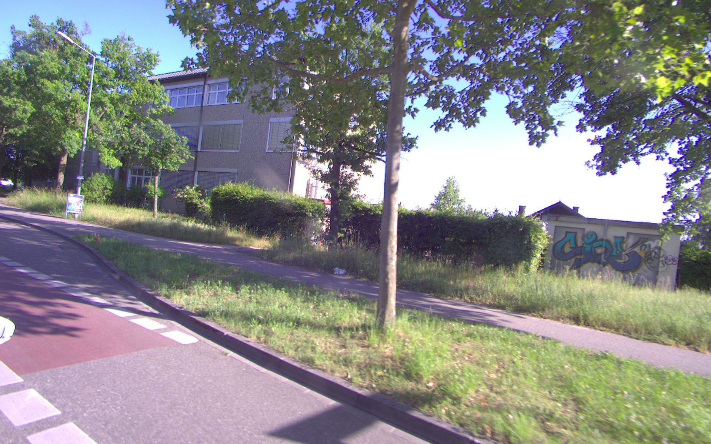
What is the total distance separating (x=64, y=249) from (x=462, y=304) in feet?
36.1

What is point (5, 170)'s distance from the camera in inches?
1427

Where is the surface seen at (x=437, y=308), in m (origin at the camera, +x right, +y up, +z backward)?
(1.67, -1.51, -7.54)

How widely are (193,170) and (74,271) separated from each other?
25772 millimetres

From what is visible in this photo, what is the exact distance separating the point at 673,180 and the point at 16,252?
787 inches

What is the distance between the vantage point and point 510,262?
13.2 meters

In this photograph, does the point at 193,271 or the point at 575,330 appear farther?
the point at 193,271

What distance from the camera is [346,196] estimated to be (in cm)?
1343

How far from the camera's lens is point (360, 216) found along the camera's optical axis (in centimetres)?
1601

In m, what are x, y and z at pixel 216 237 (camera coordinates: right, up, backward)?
(-5.96, -0.22, -15.42)

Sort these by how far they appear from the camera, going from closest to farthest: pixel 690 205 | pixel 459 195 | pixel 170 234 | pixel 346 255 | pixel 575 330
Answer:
pixel 575 330, pixel 346 255, pixel 690 205, pixel 170 234, pixel 459 195

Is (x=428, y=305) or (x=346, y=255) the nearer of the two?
(x=428, y=305)

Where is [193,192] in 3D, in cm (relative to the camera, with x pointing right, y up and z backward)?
(-1200, 278, -2673)

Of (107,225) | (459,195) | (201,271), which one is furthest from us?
(459,195)

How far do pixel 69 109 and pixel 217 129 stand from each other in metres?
10.1

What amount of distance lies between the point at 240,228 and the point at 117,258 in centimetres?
1062

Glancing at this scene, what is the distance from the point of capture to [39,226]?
48.2ft

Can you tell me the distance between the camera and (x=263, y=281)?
799 centimetres

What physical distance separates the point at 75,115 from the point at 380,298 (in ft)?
81.1

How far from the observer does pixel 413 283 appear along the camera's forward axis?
9.55m

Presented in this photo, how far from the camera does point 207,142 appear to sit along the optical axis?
101 feet

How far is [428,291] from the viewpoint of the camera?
30.5 feet
